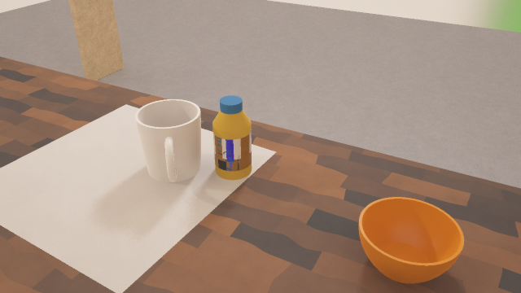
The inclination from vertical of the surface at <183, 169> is 5 degrees.
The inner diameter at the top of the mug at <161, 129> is 0.080 m.
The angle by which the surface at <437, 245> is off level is 59 degrees.
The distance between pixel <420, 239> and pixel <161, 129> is 0.338 m.
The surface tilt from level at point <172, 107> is 88 degrees.
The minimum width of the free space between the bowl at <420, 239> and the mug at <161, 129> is 0.233 m.
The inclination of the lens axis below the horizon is 31 degrees.
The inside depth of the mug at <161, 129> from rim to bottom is 0.082 m.
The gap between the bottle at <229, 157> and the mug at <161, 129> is 0.017 m.
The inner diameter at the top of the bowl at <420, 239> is 0.099 m.
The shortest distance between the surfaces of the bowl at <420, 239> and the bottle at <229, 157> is 0.187 m.
